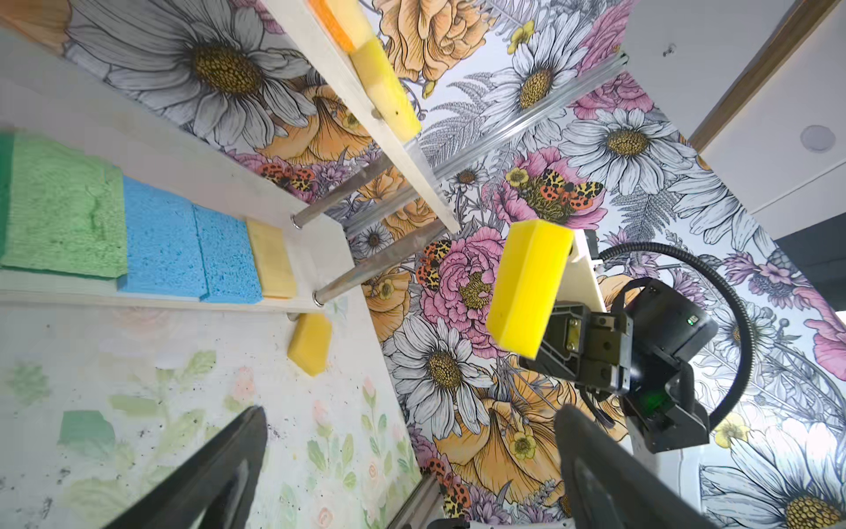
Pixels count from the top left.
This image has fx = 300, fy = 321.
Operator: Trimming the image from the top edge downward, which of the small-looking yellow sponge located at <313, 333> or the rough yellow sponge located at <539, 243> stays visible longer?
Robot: the small-looking yellow sponge
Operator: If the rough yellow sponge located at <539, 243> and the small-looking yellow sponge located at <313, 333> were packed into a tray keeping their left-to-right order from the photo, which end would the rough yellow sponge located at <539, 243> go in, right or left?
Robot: right
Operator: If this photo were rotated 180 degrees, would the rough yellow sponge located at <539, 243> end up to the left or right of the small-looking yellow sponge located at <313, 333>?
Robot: left
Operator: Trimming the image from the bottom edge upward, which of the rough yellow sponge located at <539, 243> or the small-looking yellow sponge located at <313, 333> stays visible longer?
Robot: the rough yellow sponge
